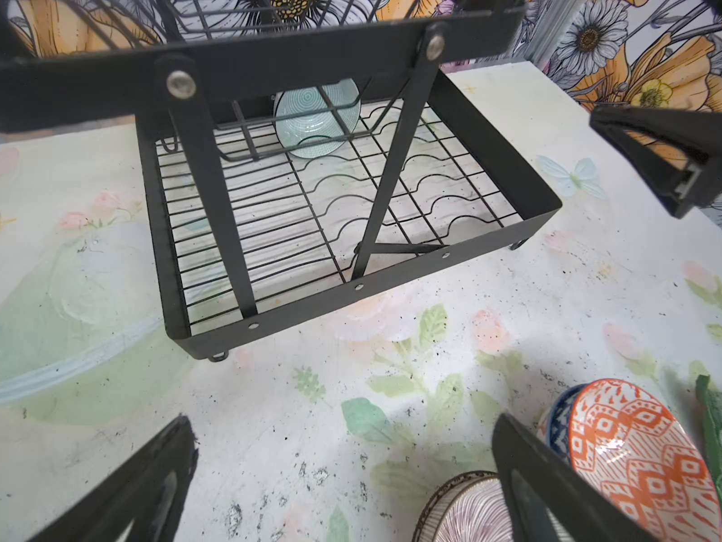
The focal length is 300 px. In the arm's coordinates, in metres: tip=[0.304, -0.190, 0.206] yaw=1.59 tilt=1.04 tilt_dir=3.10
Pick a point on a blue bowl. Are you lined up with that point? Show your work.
Blue bowl: at (555, 418)
Going straight down, the gripper lands at: (317, 459)
Gap right in the picture ≈ 0.183 m
Gap up in the picture ≈ 0.022 m
Picture right, in the arm's axes = (cos(yaw), sin(yaw)) = (cos(1.59), sin(1.59)) = (-0.019, 1.000)
Picture up, in the arm's axes = (-sin(yaw), cos(yaw)) = (-1.000, -0.019)
Move = gap right * picture right + gap up * picture up = 0.183 * (-0.019, 1.000) + 0.022 * (-1.000, -0.019) = (-0.025, 0.183) m
New position = tip + move = (0.304, -0.190) + (-0.025, 0.183) = (0.279, -0.007) m
Distance to move = sqrt((-0.025)^2 + 0.183^2) = 0.185 m
Lined up (within 0.02 m)? 0.185 >= 0.02, so no
